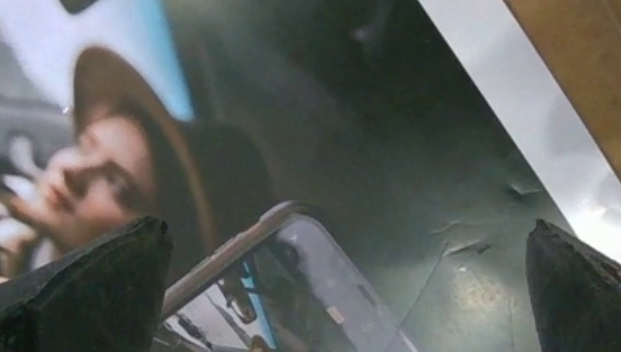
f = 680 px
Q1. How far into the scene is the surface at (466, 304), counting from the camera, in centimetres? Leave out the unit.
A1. 18.8

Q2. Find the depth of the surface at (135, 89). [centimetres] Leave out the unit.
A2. 19.4

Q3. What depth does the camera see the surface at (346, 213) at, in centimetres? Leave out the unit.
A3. 18.8

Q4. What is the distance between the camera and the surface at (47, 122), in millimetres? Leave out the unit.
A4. 208

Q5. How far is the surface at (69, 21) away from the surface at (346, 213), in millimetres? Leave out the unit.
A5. 93

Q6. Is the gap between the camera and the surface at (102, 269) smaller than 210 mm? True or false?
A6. true

